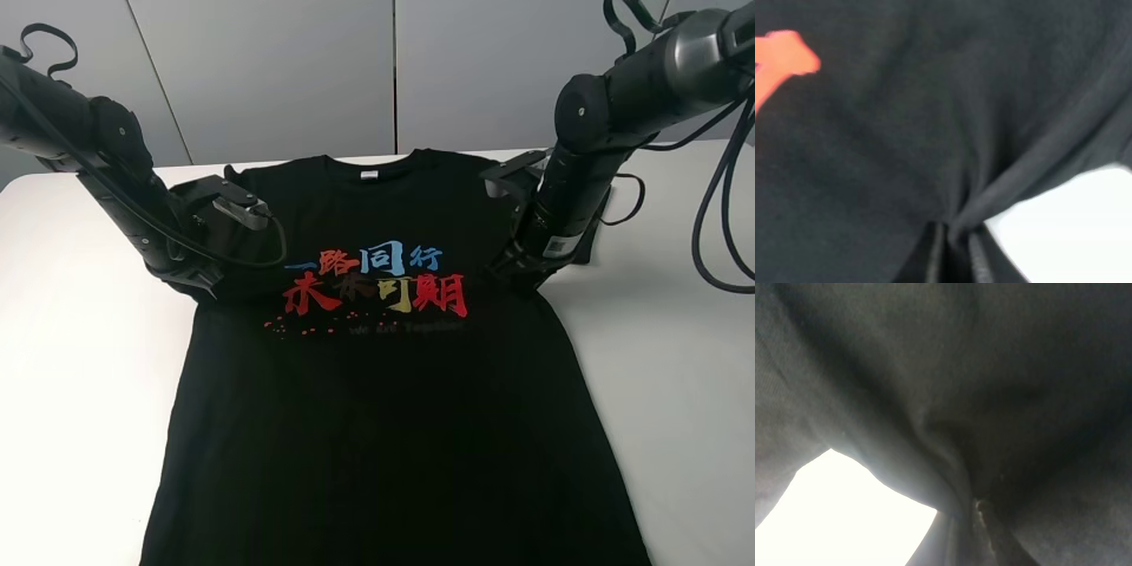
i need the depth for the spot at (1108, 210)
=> 12 cm.
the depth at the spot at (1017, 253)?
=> 12 cm.
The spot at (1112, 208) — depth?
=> 12 cm.
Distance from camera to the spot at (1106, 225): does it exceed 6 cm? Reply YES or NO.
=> YES.
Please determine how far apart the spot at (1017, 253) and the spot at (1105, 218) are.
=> 3 cm.
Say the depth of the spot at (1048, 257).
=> 12 cm.
